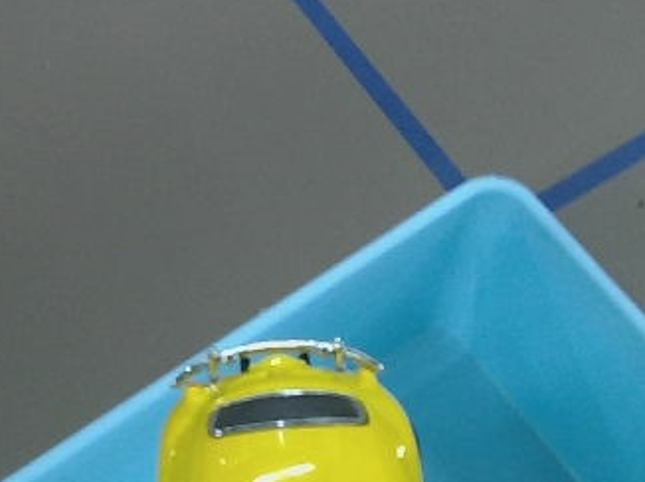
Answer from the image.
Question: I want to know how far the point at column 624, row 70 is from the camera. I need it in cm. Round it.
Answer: 41 centimeters

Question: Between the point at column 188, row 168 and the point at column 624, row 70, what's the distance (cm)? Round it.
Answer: 19 centimeters

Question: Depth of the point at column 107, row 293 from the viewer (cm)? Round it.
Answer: 36 centimeters

